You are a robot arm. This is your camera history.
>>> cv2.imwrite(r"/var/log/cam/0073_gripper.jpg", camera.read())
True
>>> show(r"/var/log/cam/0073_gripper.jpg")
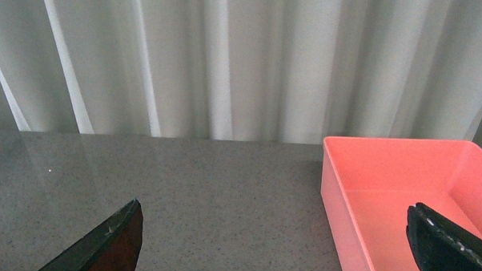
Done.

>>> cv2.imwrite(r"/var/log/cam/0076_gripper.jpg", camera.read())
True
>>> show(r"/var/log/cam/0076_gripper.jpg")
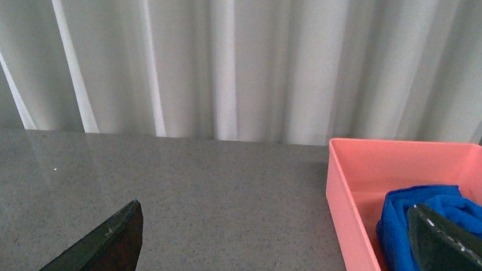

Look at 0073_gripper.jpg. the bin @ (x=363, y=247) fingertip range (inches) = 9.8
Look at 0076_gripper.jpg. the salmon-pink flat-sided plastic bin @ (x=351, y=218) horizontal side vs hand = right
